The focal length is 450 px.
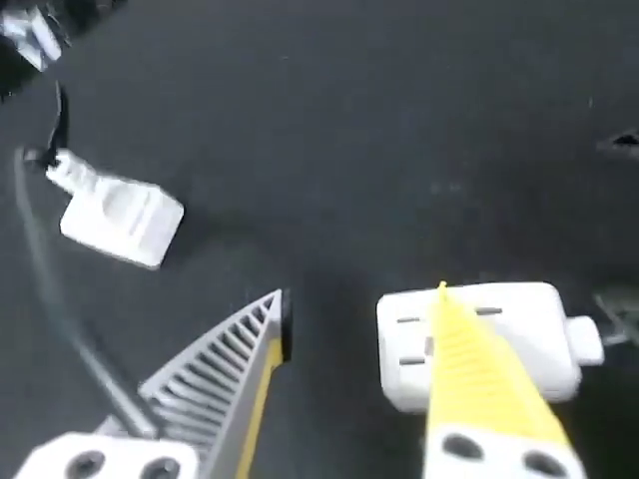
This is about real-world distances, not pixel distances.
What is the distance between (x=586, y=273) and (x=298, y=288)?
0.309 ft

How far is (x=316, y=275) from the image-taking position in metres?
0.168

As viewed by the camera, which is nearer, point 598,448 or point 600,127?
point 598,448

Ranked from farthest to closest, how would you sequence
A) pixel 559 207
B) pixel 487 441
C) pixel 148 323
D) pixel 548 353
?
pixel 148 323, pixel 559 207, pixel 548 353, pixel 487 441

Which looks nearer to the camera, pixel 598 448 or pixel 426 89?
pixel 598 448

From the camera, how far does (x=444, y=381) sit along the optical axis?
8.9cm

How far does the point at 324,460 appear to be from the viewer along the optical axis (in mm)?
138

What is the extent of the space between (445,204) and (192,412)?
0.380ft

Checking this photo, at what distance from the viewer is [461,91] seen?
7.40 inches

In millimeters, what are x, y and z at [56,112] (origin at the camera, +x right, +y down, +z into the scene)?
(-146, -71, 265)

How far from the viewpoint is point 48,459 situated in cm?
7.2

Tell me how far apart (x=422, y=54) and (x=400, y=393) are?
152 millimetres

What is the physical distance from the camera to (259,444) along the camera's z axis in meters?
0.147

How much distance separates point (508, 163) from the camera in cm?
16.6

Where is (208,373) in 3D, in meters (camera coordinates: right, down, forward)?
(-0.021, 0.030, 0.097)

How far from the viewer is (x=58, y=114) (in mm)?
263

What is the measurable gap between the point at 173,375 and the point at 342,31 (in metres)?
0.188

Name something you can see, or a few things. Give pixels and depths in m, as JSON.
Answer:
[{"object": "white outlet socket", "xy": [539, 334], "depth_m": 0.110}]
